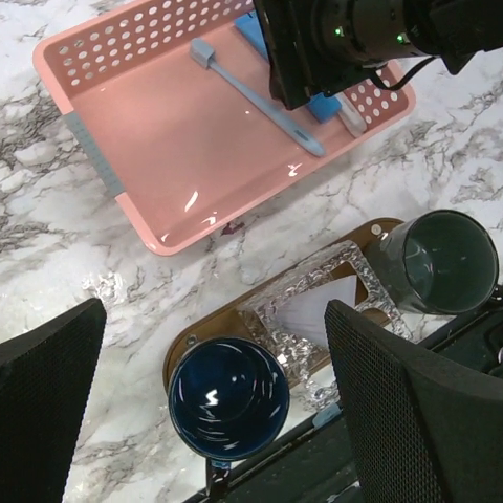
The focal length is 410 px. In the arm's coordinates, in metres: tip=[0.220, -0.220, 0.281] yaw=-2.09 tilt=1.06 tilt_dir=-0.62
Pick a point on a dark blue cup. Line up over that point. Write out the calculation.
Dark blue cup: pixel (227, 385)
Where the gripper would land: (178, 321)
Error right in the picture ~ 0.045 m
Error up in the picture ~ -0.058 m
Picture right, in the arm's axes = (cos(yaw), sin(yaw)) = (cos(-2.09), sin(-2.09)) = (-0.496, -0.868)
Picture up, in the arm's axes = (-sin(yaw), cos(yaw)) = (0.868, -0.496)
Move = error right * picture right + error up * picture up = 0.045 * (-0.496, -0.868) + (-0.058) * (0.868, -0.496) = (-0.073, -0.010) m
Target = tip + move = (0.220, -0.220) + (-0.073, -0.010) = (0.147, -0.230) m
Length of the move = sqrt((-0.073)**2 + (-0.010)**2) = 0.074 m
Already lined up (within 0.02 m)? 0.074 >= 0.02, so no
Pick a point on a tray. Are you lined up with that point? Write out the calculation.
Tray: pixel (223, 322)
Where the gripper would land: (178, 321)
Error right in the picture ~ 0.041 m
Error up in the picture ~ -0.001 m
Picture right, in the arm's axes = (cos(yaw), sin(yaw)) = (cos(-2.09), sin(-2.09)) = (-0.496, -0.868)
Picture up, in the arm's axes = (-sin(yaw), cos(yaw)) = (0.868, -0.496)
Move = error right * picture right + error up * picture up = 0.041 * (-0.496, -0.868) + (-0.001) * (0.868, -0.496) = (-0.021, -0.035) m
Target = tip + move = (0.220, -0.220) + (-0.021, -0.035) = (0.199, -0.255) m
Length of the move = sqrt((-0.021)**2 + (-0.035)**2) = 0.041 m
Lined up (within 0.02 m)? 0.041 >= 0.02, so no
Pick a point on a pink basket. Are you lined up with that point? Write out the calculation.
Pink basket: pixel (183, 152)
Where the gripper would land: (178, 321)
Error right in the picture ~ 0.001 m
Error up in the picture ~ 0.174 m
Picture right, in the arm's axes = (cos(yaw), sin(yaw)) = (cos(-2.09), sin(-2.09)) = (-0.496, -0.868)
Picture up, in the arm's axes = (-sin(yaw), cos(yaw)) = (0.868, -0.496)
Move = error right * picture right + error up * picture up = 0.001 * (-0.496, -0.868) + 0.174 * (0.868, -0.496) = (0.151, -0.087) m
Target = tip + move = (0.220, -0.220) + (0.151, -0.087) = (0.371, -0.307) m
Length of the move = sqrt(0.151**2 + (-0.087)**2) = 0.174 m
Lined up (within 0.02 m)? 0.174 >= 0.02, so no
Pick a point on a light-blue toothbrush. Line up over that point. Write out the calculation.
Light-blue toothbrush: pixel (202, 52)
Where the gripper would land: (178, 321)
Error right in the picture ~ 0.016 m
Error up in the picture ~ 0.275 m
Picture right, in the arm's axes = (cos(yaw), sin(yaw)) = (cos(-2.09), sin(-2.09)) = (-0.496, -0.868)
Picture up, in the arm's axes = (-sin(yaw), cos(yaw)) = (0.868, -0.496)
Move = error right * picture right + error up * picture up = 0.016 * (-0.496, -0.868) + 0.275 * (0.868, -0.496) = (0.231, -0.150) m
Target = tip + move = (0.220, -0.220) + (0.231, -0.150) = (0.451, -0.370) m
Length of the move = sqrt(0.231**2 + (-0.150)**2) = 0.275 m
Already lined up (within 0.02 m)? 0.275 >= 0.02, so no
